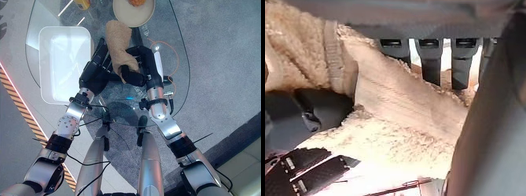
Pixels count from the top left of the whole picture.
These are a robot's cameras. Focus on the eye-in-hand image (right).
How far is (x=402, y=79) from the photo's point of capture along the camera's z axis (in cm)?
13.8

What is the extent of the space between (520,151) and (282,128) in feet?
0.436

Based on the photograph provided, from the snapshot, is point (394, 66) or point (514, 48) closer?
point (514, 48)

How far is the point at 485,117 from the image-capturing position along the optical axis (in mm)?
60

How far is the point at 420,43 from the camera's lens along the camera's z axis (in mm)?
111

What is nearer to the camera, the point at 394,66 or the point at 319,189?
the point at 394,66

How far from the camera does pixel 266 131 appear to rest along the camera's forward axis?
14.7 cm

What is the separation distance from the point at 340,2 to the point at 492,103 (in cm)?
5.0

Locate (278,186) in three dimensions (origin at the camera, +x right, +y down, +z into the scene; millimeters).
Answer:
(-83, 65, 191)

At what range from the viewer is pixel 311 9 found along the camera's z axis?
3.04 inches

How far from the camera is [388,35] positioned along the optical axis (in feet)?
0.291

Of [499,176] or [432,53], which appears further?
[432,53]

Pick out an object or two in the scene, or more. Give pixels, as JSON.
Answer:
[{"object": "cloth", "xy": [389, 108]}]

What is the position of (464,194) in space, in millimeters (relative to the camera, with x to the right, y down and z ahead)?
(21, 30, 71)

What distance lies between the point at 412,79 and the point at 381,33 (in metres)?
0.056

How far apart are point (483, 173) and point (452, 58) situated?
73 millimetres

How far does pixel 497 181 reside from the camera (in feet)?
0.199

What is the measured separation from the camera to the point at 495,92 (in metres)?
0.056
